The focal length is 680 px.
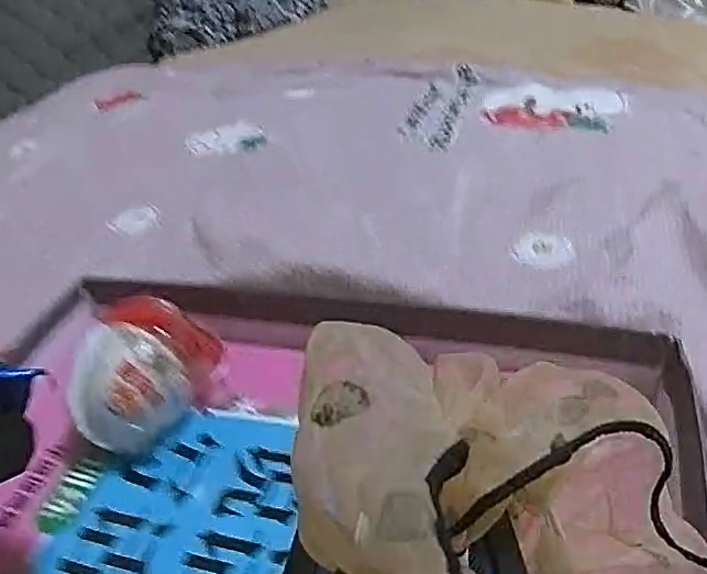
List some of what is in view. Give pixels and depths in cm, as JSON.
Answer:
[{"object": "beige chiffon scrunchie", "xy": [413, 467], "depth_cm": 9.7}]

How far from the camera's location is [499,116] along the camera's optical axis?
60.4 cm

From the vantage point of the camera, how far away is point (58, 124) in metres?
0.679

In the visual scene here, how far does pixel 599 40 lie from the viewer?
38.93 inches

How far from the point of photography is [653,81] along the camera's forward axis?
0.752 metres

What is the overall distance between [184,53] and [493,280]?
912 mm

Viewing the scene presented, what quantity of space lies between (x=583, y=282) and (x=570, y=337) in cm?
6.8

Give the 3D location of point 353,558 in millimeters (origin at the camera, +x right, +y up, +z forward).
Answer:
(0, -38, 90)

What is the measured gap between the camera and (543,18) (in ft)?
3.818

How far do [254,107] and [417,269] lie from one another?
36.0 cm

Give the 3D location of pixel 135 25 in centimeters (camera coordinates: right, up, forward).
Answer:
(-38.8, 46.6, 109.2)

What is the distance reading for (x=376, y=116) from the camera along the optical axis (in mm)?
609

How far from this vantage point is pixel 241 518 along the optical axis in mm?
245

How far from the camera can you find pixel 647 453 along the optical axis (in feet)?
0.359

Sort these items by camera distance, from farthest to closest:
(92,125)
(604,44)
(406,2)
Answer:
(406,2) → (604,44) → (92,125)

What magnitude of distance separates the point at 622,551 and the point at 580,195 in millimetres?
369

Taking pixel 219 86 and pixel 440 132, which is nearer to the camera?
pixel 440 132

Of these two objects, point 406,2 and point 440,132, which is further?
point 406,2
